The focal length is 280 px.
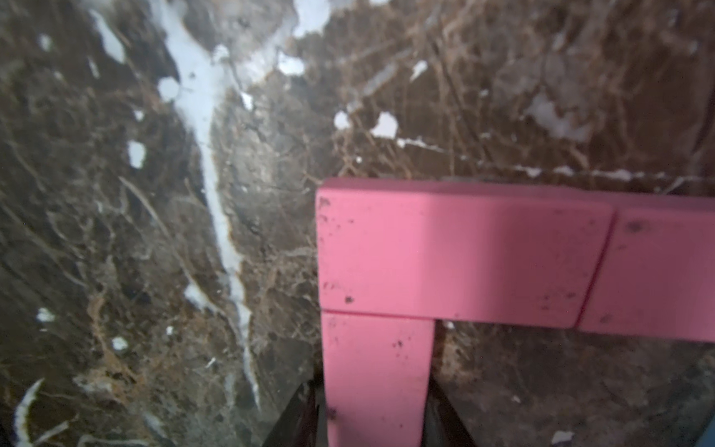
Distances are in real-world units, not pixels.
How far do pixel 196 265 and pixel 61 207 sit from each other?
0.040m

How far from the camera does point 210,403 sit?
0.105m

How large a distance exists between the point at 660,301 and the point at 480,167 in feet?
0.155

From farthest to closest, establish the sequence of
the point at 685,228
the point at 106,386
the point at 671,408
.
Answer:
the point at 106,386
the point at 671,408
the point at 685,228

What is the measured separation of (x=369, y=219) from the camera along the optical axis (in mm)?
60

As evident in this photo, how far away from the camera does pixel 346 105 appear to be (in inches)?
2.61

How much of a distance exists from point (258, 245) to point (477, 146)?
63 mm

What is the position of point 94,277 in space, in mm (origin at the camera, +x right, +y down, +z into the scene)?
(-83, 16, 91)

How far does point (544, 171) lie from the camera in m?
0.066

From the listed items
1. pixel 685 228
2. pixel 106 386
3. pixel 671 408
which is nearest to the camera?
pixel 685 228

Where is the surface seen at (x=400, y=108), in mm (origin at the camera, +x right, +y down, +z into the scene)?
(10, -25, 65)

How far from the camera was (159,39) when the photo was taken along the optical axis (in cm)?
6.6

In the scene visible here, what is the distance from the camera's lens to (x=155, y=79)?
69 mm

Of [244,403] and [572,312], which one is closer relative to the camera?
[572,312]

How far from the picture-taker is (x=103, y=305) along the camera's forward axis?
3.72 inches

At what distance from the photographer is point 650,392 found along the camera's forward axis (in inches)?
3.28

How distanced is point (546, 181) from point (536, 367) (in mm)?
55

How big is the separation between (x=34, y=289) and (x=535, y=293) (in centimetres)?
15.1

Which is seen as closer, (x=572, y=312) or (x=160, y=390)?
(x=572, y=312)

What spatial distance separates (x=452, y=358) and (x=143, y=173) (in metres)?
0.102

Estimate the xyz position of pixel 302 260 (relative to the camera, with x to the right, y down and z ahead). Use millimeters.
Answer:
(-16, 10, 81)

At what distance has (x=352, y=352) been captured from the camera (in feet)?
0.248

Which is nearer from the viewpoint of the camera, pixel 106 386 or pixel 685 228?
pixel 685 228
